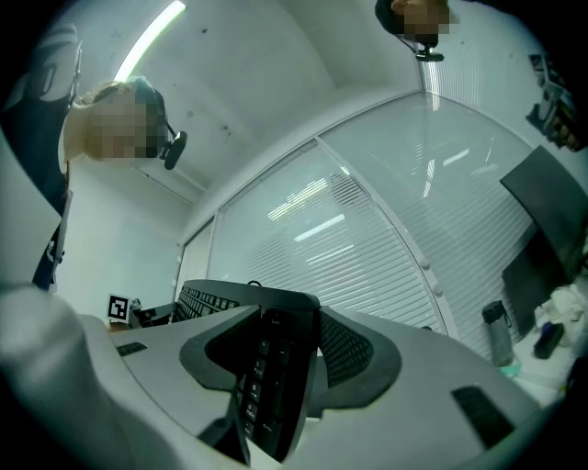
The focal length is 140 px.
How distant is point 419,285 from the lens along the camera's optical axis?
1.083ft

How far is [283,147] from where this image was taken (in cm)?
119.1

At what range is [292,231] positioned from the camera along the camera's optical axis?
2.374 ft

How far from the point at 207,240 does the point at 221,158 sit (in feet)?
5.050

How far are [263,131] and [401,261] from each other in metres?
2.359

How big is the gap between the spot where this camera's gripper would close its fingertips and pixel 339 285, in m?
0.426

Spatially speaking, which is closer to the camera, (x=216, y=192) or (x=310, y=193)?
(x=310, y=193)

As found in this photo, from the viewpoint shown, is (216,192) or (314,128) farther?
(216,192)

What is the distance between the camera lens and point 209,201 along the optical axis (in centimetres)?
171.2

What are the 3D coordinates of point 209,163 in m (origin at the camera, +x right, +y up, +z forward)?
(-1.415, 1.279, 2.024)

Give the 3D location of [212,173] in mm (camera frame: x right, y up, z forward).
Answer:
(-1423, 1150, 2166)

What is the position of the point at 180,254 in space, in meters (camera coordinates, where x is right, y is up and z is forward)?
(-1.568, -0.232, 1.644)

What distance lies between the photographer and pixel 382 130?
0.668 meters

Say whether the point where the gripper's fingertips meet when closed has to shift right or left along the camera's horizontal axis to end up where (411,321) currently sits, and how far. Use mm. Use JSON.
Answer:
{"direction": "right", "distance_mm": 358}

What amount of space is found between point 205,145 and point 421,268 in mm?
2809

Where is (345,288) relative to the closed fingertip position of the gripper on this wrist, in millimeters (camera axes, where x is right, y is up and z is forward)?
(195, -125, 352)

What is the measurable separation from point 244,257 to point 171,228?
1865mm

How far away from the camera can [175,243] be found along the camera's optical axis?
1.657 metres

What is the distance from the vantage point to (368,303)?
0.395 m

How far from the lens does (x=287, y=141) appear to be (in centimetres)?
122.2

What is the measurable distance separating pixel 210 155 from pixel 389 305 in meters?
2.784

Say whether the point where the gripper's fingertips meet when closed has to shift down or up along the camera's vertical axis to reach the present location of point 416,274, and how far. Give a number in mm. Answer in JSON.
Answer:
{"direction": "down", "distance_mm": 61}

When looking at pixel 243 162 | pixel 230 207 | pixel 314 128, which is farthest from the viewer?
pixel 243 162

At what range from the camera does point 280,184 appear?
1012 millimetres

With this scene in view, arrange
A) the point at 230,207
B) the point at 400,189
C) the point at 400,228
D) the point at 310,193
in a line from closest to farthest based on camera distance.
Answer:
1. the point at 400,228
2. the point at 400,189
3. the point at 310,193
4. the point at 230,207

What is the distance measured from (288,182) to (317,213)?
0.426 meters

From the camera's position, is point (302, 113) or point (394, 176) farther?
point (302, 113)
